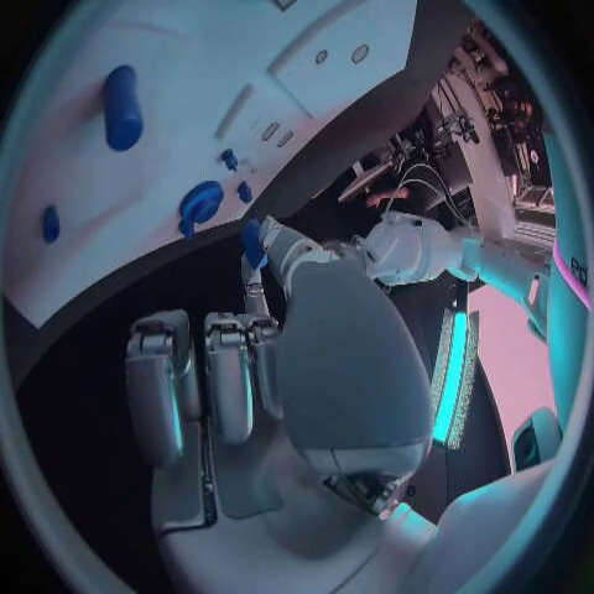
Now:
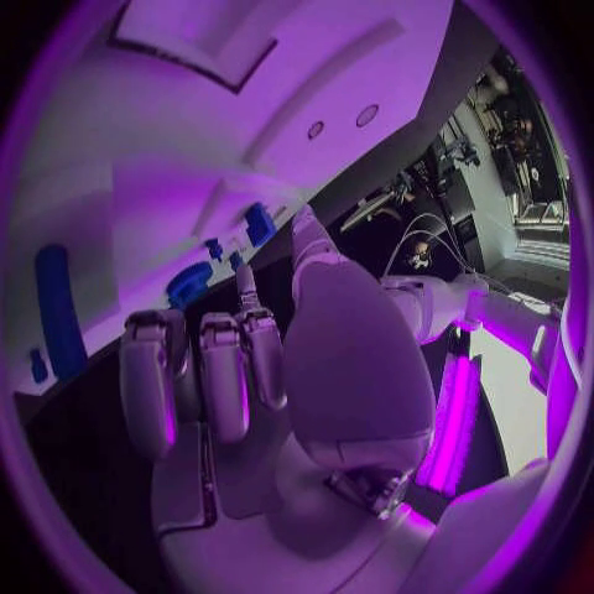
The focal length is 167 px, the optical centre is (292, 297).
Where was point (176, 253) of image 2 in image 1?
[197, 156]
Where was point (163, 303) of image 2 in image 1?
[173, 231]
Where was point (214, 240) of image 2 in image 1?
[231, 153]
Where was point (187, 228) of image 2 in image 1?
[213, 127]
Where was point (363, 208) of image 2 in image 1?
[360, 177]
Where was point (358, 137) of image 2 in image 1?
[354, 75]
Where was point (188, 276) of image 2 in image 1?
[202, 190]
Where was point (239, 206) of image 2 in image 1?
[258, 117]
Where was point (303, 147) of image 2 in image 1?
[312, 71]
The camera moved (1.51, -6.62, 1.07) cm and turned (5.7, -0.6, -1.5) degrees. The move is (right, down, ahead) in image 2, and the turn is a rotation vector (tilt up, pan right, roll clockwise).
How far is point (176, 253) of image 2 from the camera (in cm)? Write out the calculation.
In image 1: (197, 156)
Lens distortion: too large to triangulate
Estimated depth: about 12.3 cm
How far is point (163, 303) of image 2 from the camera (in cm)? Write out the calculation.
In image 1: (173, 231)
Lens distortion: too large to triangulate
Estimated depth: about 19.2 cm
